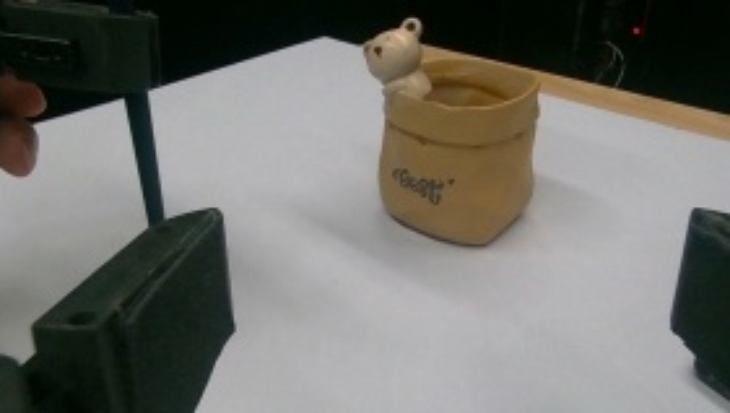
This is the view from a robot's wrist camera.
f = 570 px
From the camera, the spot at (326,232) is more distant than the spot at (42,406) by 250mm.
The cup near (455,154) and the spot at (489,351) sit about 92mm from each other.
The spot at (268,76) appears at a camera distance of 547mm.
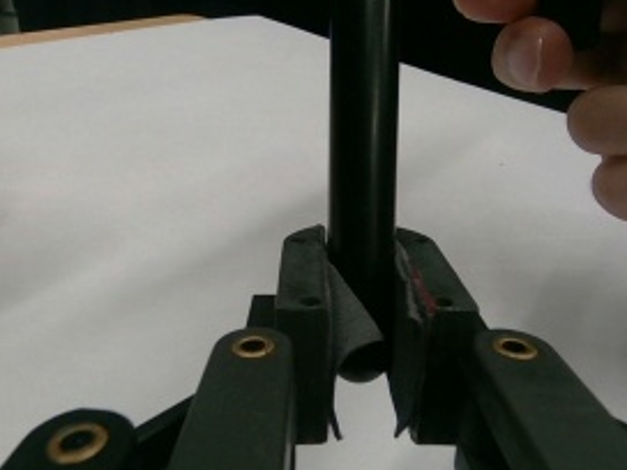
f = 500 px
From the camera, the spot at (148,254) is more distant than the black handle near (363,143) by 123mm.
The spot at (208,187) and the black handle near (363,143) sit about 182mm from each other.
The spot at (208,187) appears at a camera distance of 248mm.
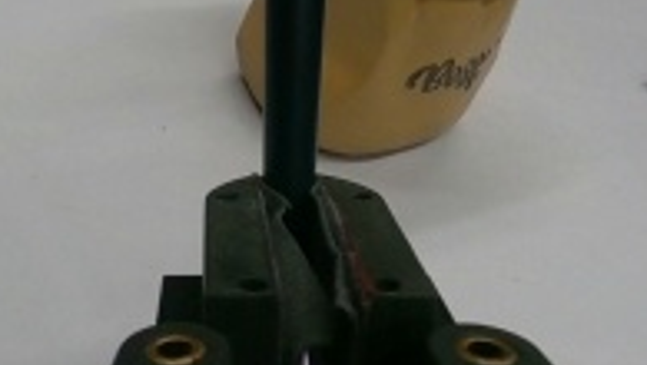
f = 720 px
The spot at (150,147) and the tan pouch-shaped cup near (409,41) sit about 80mm from each other.
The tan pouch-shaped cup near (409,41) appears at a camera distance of 208mm.
